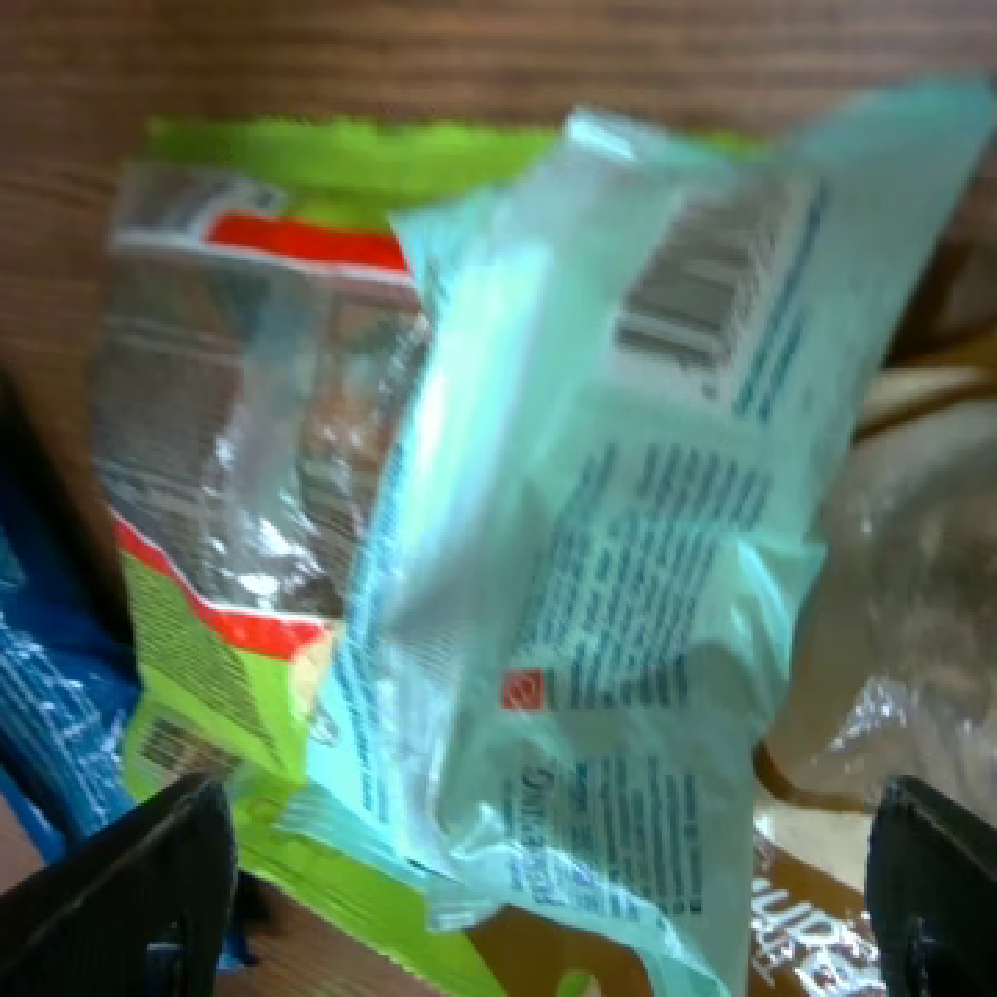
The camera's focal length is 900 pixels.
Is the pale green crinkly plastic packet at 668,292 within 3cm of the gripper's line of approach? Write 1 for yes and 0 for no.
0
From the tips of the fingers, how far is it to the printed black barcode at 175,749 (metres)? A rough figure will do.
0.17
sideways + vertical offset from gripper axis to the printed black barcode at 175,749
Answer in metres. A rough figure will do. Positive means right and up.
(-0.09, -0.08)
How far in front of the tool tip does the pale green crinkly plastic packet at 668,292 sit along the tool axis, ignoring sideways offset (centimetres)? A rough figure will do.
3
